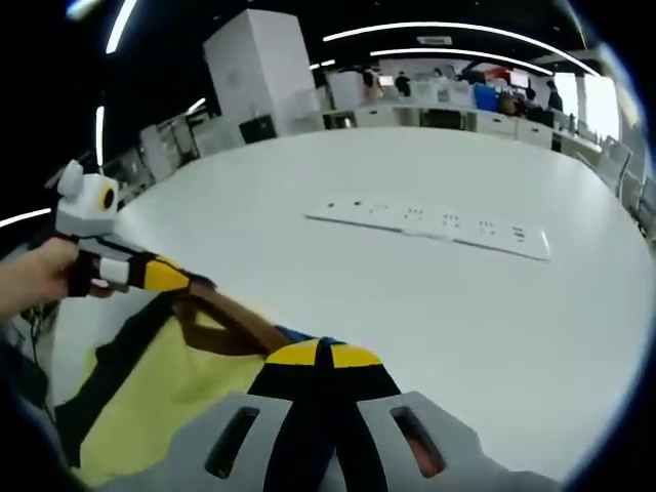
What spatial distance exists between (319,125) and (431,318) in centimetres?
328.2

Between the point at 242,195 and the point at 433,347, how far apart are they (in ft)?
1.330

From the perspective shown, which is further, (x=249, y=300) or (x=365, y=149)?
(x=365, y=149)

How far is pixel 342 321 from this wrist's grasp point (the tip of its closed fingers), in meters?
0.019

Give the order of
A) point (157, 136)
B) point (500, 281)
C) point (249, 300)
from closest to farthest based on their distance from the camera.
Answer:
point (500, 281) < point (249, 300) < point (157, 136)

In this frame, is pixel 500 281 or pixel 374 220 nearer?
pixel 500 281

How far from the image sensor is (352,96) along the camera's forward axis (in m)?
1.811

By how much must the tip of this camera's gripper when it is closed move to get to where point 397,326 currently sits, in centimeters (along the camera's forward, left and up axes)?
(0.5, -3.7, 0.2)

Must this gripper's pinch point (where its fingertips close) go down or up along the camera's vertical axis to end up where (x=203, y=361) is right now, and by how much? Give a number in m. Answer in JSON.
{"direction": "down", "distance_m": 0.034}

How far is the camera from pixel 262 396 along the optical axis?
6.1 centimetres

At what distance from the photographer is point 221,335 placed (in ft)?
0.498

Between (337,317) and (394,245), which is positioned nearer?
(337,317)

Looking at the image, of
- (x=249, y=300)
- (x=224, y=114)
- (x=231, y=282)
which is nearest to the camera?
(x=249, y=300)

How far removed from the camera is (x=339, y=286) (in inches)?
6.81

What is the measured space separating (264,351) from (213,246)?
0.193 metres

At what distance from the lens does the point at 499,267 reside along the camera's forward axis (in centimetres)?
14.2

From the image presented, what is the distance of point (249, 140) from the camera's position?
78.41 inches

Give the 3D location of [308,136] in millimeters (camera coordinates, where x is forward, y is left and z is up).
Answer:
(787, 65, 437)

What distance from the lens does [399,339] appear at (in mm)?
125

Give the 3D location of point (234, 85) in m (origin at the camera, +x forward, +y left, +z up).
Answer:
(2.171, 1.227, 2.193)

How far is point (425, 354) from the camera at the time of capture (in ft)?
0.366

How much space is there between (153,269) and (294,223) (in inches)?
6.75

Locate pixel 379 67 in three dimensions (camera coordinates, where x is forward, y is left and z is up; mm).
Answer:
(4972, -1751, 5681)

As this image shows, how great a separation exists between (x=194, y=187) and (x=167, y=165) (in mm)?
6501

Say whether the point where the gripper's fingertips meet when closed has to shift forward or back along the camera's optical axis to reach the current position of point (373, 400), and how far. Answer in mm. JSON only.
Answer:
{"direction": "back", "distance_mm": 69}

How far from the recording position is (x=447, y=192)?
25.1 cm

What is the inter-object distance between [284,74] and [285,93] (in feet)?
0.993
